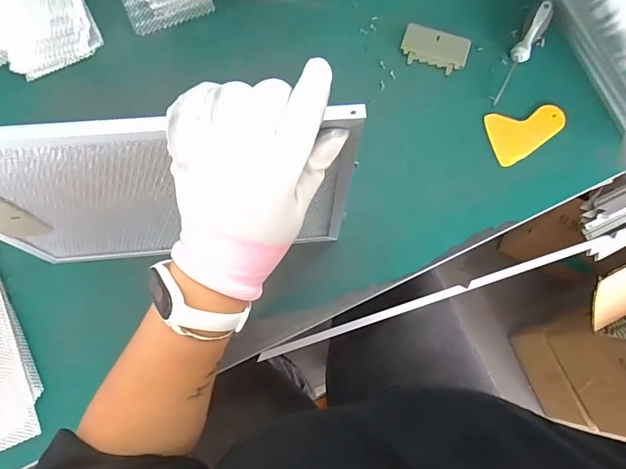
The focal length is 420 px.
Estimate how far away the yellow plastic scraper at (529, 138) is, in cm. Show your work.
Edge pixels: (486, 135), (566, 121)
Real size parallel to the image plane ≈ 10.2 cm
Apparent size = √((566 − 486)² + (135 − 121)²) = 81 px
Distance from the camera = focal length × real size / apparent size = 420 × 10.2 / 81 = 52.9 cm
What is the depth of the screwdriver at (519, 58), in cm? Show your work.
Edge pixels: (552, 5), (493, 100)
Real size parallel to the image plane ≈ 14.5 cm
Apparent size = √((552 − 493)² + (100 − 5)²) = 112 px
Distance from the camera = focal length × real size / apparent size = 420 × 14.5 / 112 = 54.4 cm
